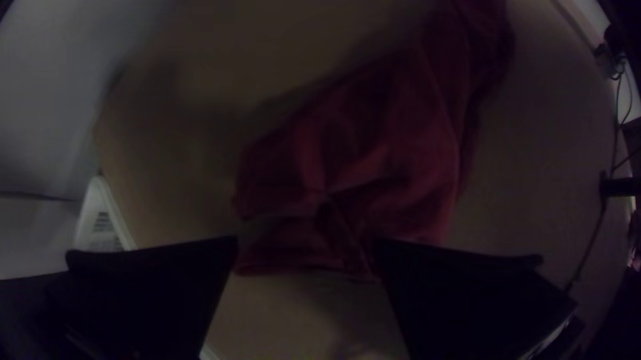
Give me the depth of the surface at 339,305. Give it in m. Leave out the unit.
0.198

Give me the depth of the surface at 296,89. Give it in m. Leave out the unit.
0.221

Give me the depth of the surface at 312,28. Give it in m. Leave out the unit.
0.223

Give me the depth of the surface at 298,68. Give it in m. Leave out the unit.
0.223

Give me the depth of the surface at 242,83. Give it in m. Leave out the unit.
0.237

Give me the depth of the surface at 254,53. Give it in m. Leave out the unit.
0.237

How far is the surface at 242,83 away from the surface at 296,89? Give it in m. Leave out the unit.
0.066

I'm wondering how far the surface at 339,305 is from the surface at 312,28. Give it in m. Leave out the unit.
0.299

